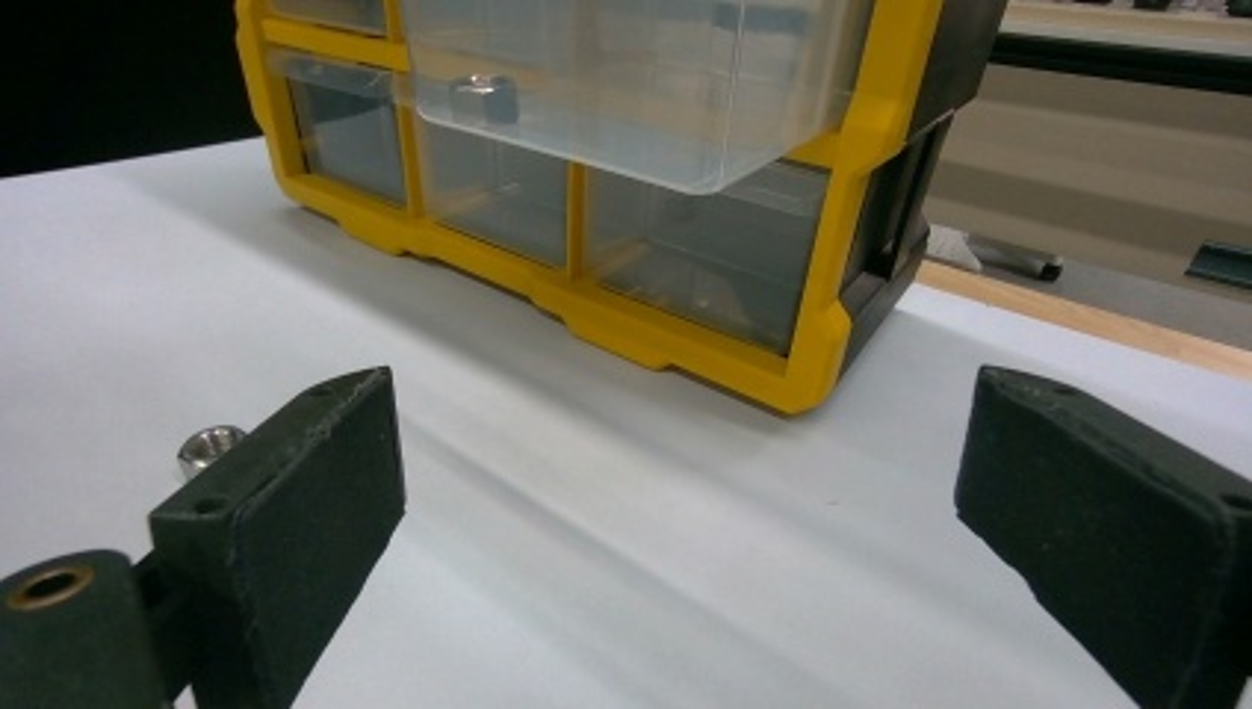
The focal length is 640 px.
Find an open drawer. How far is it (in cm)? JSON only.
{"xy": [636, 101], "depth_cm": 16.5}
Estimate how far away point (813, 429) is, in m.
0.269
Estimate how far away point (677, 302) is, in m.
0.292
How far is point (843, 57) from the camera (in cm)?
19.6
